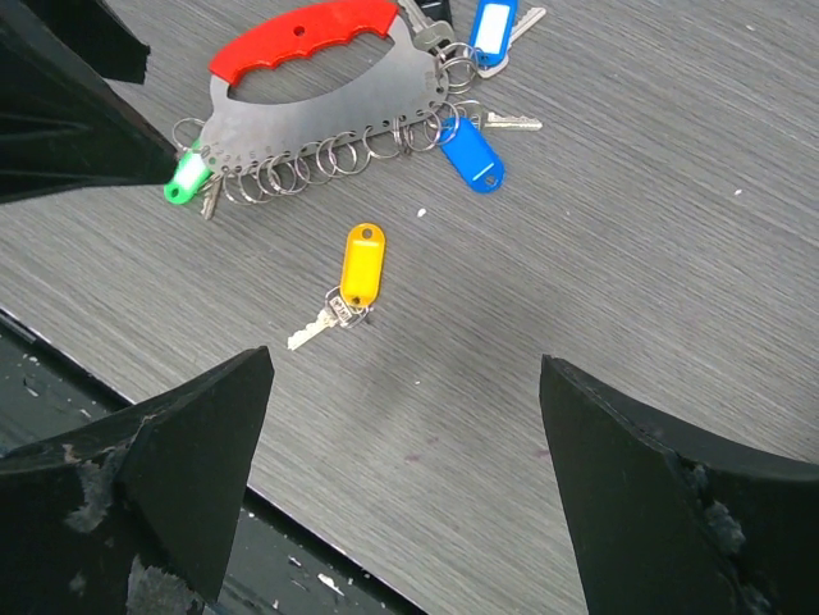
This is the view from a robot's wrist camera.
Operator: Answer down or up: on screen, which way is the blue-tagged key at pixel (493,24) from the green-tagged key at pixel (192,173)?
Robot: Up.
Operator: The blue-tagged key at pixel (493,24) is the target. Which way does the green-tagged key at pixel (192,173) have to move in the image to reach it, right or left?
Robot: Right.
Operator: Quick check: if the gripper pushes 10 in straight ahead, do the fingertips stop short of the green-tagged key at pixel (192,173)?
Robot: No.
